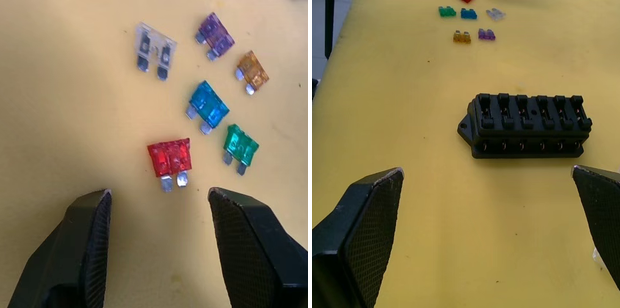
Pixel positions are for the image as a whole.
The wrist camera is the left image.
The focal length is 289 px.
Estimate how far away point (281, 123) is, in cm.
16.4
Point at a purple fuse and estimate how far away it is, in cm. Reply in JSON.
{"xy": [215, 33], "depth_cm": 13.8}
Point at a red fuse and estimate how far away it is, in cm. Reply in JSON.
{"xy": [169, 159], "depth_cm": 11.1}
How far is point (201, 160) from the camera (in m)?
0.124
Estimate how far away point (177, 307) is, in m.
0.105
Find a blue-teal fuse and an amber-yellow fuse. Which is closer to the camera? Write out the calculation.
Blue-teal fuse: at (208, 105), depth ≈ 12.7 cm
Amber-yellow fuse: at (251, 70), depth ≈ 15.0 cm
Comparison: 12.7 < 15.0
Closer to the camera: blue-teal fuse
